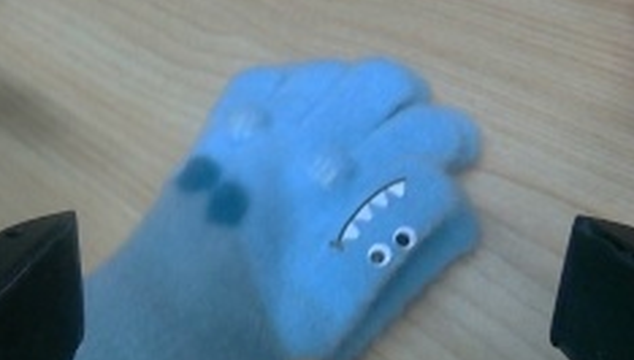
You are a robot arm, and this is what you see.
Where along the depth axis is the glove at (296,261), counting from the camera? 155 mm
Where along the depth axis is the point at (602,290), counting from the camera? 86 mm
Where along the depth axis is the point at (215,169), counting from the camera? 168 mm
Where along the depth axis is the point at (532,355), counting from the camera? 147 mm
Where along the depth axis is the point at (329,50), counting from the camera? 215 mm
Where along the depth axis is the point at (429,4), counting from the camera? 219 mm
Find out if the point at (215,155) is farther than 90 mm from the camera Yes
